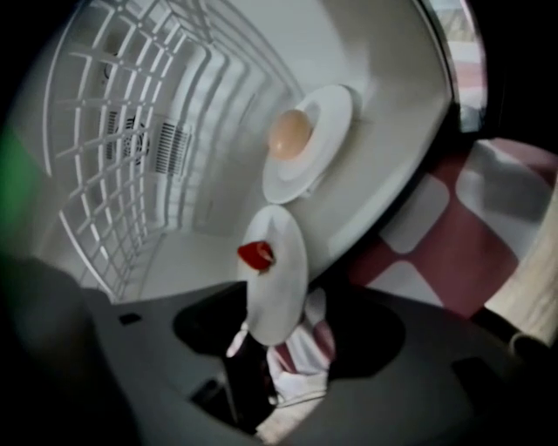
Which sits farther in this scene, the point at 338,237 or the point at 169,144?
the point at 169,144

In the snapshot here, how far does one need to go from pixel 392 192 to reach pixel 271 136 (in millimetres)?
120

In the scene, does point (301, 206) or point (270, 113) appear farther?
point (270, 113)

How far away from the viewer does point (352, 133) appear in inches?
3.23

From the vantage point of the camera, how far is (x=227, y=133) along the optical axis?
0.580 ft

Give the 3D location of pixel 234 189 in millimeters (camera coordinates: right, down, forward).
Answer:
(-90, -59, 241)

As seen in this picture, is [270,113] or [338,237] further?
[270,113]

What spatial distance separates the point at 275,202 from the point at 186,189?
19.2 centimetres

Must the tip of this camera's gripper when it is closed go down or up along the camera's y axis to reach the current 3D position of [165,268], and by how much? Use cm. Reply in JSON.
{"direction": "down", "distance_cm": 3.5}

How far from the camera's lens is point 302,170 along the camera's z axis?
0.122 m

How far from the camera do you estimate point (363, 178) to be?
3.02 inches

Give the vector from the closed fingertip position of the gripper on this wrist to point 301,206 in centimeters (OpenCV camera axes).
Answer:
(2.5, -6.5, 1.4)

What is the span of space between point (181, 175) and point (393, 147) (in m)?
0.281

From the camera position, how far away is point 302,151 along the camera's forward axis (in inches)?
5.06

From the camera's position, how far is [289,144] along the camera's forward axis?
12.1cm

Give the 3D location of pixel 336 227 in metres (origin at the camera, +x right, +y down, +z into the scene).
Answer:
(0.039, 0.005, 0.089)

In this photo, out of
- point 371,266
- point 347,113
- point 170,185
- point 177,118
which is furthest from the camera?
point 170,185

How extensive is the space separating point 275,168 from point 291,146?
48 millimetres

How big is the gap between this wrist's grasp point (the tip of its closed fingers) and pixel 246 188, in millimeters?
192

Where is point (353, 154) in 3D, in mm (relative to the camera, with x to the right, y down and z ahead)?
(52, -47, 82)

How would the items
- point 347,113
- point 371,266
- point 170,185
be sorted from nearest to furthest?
point 347,113
point 371,266
point 170,185

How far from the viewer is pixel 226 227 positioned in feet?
0.955

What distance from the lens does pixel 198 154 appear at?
7.18 inches

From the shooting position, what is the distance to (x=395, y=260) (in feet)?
0.281

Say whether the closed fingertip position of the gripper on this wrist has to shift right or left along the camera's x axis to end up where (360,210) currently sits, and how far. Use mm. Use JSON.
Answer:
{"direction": "right", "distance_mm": 57}

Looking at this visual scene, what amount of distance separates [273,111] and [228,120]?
0.231ft

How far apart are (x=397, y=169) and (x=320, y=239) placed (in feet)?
0.230
